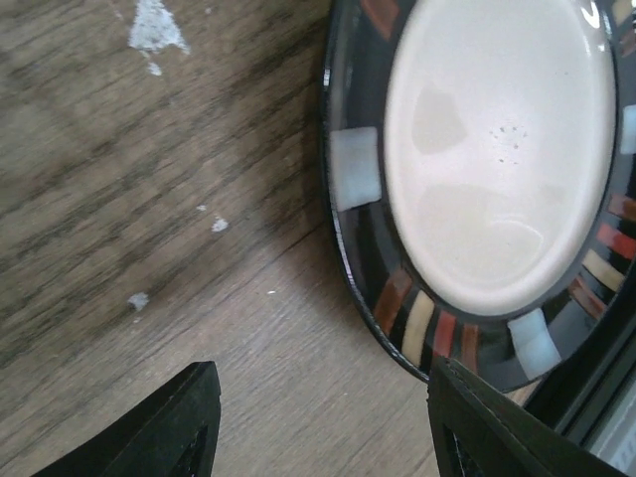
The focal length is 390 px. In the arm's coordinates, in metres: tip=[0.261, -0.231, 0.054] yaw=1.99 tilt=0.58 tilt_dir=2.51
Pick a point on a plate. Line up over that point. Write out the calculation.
Plate: at (478, 154)
Going straight down, the gripper lands at: (256, 323)
Error right in the picture ≈ 0.097 m
Error up in the picture ≈ 0.058 m
Picture right, in the arm's axes = (cos(yaw), sin(yaw)) = (cos(1.99), sin(1.99)) = (-0.407, 0.913)
Picture up, in the arm's axes = (-sin(yaw), cos(yaw)) = (-0.913, -0.407)
Move = error right × picture right + error up × picture up = 0.097 × (-0.407, 0.913) + 0.058 × (-0.913, -0.407) = (-0.092, 0.065) m
New position = tip + move = (0.261, -0.231) + (-0.092, 0.065) = (0.169, -0.166) m
Distance to move = √((-0.092)² + 0.065²) = 0.113 m
Lined up before moving (within 0.02 m)? 0.113 ≥ 0.02, so no
